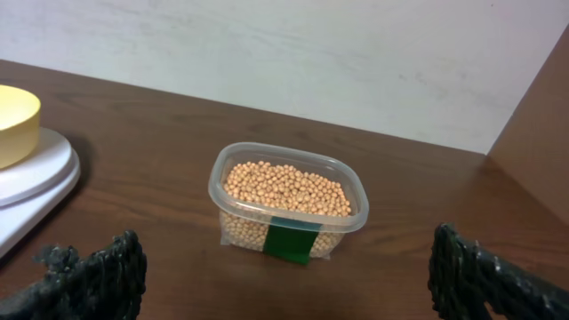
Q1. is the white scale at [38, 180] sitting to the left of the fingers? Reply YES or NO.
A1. YES

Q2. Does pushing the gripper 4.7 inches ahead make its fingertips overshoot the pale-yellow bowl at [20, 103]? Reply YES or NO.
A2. NO

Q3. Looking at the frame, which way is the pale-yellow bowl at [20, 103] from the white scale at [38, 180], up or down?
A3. up

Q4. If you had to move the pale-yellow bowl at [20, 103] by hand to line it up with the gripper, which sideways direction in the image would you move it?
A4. right

